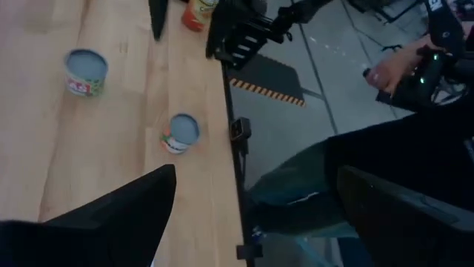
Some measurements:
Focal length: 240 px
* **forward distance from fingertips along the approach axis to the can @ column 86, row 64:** 329 millimeters
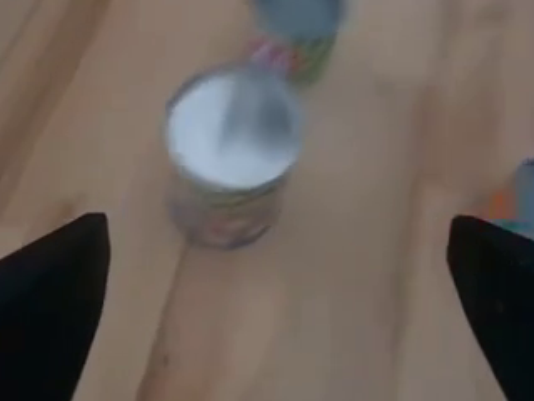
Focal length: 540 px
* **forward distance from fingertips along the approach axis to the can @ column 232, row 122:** 148 millimeters
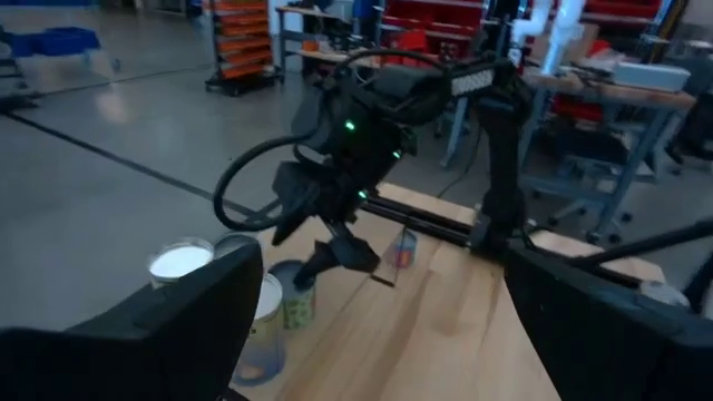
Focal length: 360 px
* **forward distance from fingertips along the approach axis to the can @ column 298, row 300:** 257 millimeters
